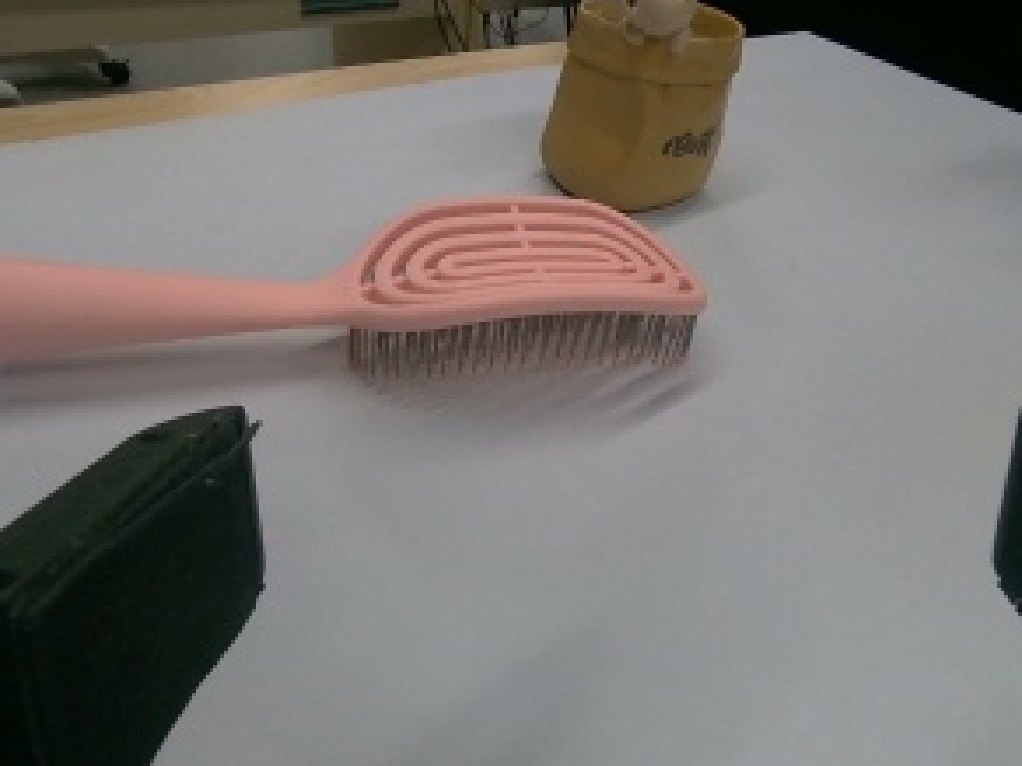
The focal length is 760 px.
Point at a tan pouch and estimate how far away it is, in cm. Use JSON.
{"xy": [631, 141], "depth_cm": 32.8}
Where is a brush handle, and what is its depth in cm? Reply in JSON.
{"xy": [29, 306], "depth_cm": 20.5}
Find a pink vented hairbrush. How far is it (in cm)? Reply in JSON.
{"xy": [523, 281], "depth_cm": 22.8}
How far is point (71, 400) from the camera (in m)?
0.217
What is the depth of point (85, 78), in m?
1.836
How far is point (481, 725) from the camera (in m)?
0.159
